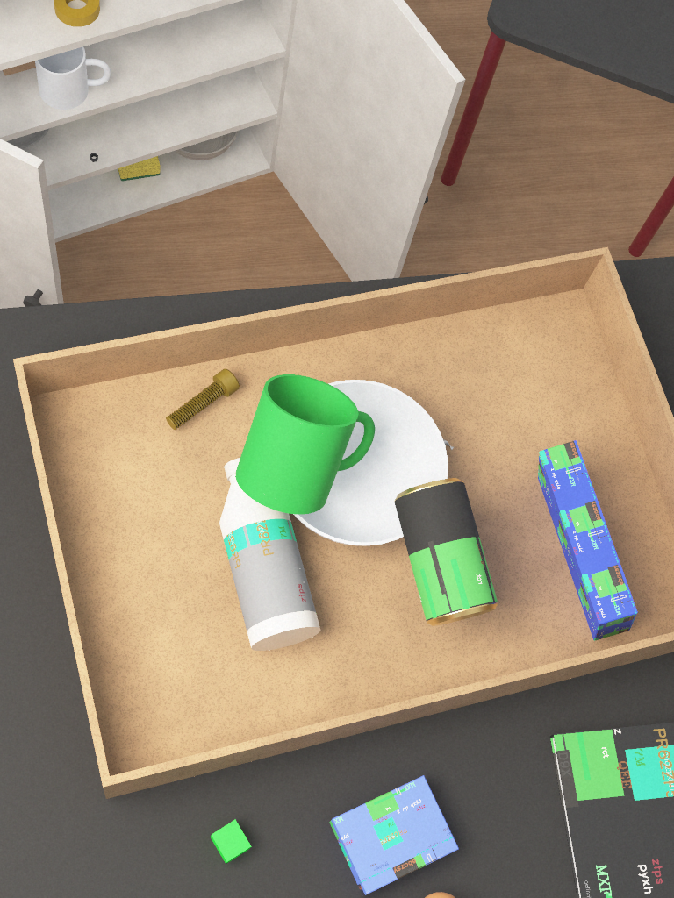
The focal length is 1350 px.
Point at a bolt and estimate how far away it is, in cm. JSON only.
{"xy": [205, 397], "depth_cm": 131.0}
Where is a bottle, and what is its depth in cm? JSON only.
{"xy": [266, 571], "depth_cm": 120.6}
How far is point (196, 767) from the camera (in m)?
1.153
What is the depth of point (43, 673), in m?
1.215
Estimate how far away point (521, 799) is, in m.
1.225
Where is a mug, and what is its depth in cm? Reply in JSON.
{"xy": [298, 448], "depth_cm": 115.8}
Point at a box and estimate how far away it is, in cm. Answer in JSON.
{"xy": [393, 835], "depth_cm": 117.4}
